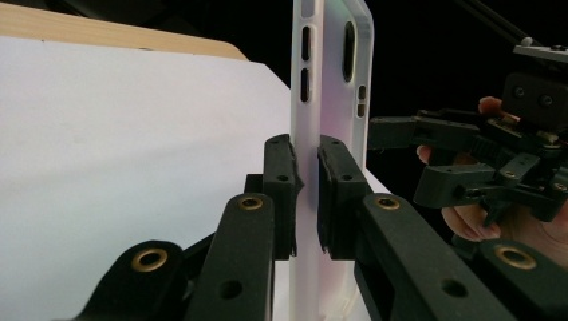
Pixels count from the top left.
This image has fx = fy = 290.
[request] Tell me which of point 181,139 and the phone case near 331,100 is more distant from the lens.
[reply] Point 181,139
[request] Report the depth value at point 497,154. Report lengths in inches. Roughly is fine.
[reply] 8 inches
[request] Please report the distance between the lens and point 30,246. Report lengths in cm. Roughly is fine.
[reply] 18 centimetres
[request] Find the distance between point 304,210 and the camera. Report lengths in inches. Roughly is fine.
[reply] 4 inches
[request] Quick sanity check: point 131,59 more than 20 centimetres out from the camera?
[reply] Yes
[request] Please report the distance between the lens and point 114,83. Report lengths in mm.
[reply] 324 millimetres
